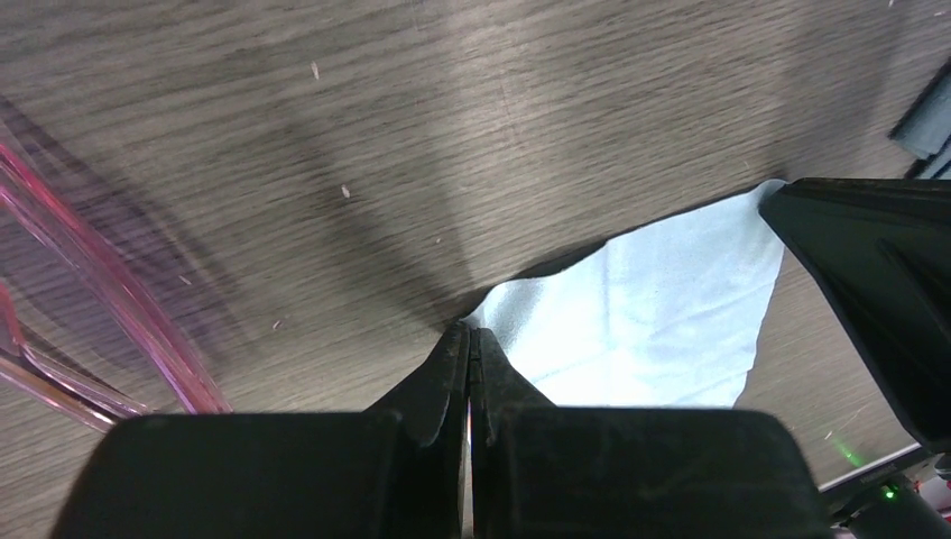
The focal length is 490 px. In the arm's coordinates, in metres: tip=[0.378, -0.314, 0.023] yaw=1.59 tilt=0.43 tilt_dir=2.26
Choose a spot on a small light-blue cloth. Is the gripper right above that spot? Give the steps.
Small light-blue cloth: pixel (628, 331)
Where the gripper would land: (465, 326)
Gap right in the image ≈ 0.064 m
Gap up in the image ≈ -0.021 m
Image right, in the arm's axes = (cos(yaw), sin(yaw)) = (cos(1.59), sin(1.59)) = (-0.019, 1.000)
Image up, in the arm's axes = (-sin(yaw), cos(yaw)) = (-1.000, -0.019)
Move = gap right × image right + gap up × image up = 0.064 × (-0.019, 1.000) + (-0.021) × (-1.000, -0.019) = (0.020, 0.064) m
Goal = tip + move = (0.378, -0.314) + (0.020, 0.064) = (0.398, -0.250) m
Length of the move = √(0.020² + 0.064²) = 0.067 m
Lined up (within 0.02 m)? 0.067 ≥ 0.02, so no
